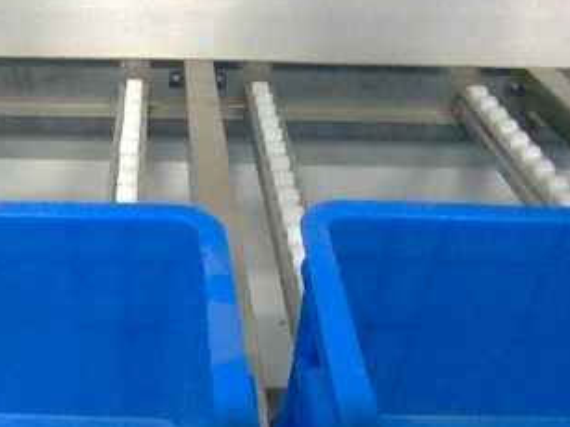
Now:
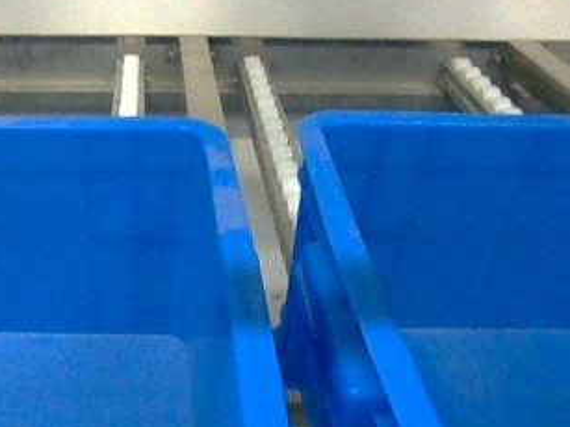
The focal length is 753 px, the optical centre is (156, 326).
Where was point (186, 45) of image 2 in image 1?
[191, 71]
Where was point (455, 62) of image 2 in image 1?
[471, 89]
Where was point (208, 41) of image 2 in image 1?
[215, 66]
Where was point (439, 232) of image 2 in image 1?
[451, 323]
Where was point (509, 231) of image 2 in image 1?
[527, 322]
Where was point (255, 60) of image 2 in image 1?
[263, 86]
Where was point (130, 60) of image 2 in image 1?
[134, 85]
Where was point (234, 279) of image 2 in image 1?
out of view
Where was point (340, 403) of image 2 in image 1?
out of view
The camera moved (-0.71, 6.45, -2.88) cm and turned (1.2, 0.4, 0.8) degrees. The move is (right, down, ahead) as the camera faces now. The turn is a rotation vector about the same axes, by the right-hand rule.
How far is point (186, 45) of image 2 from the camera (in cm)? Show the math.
Match in image 1: (191, 71)
Lens distortion: small
Corrected for the turn = (191, 71) rotated by (-1.2, -0.4, -0.8) degrees = (182, 88)
Shift in y = 88 − 45 = 43 px
Pixels from centre = 88 − 326 = -238 px
Depth = (focal length × move down − pixels from centre × move ahead) ÷ shift = (753 × 6.45 − (-238) × (-2.88)) ÷ 43 = (4856.85 − 685.44) ÷ 43 = 4171.41 ÷ 43 = 97.0 cm
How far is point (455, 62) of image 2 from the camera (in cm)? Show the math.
Match in image 1: (471, 89)
Lens distortion: small
Corrected for the turn = (471, 89) rotated by (-1.2, -0.4, -0.8) degrees = (460, 103)
Shift in y = 103 − 62 = 41 px
Pixels from centre = 103 − 326 = -223 px
Depth = (focal length × move down − pixels from centre × move ahead) ÷ shift = (753 × 6.45 − (-223) × (-2.88)) ÷ 41 = (4856.85 − 642.24) ÷ 41 = 4214.61 ÷ 41 = 102.8 cm
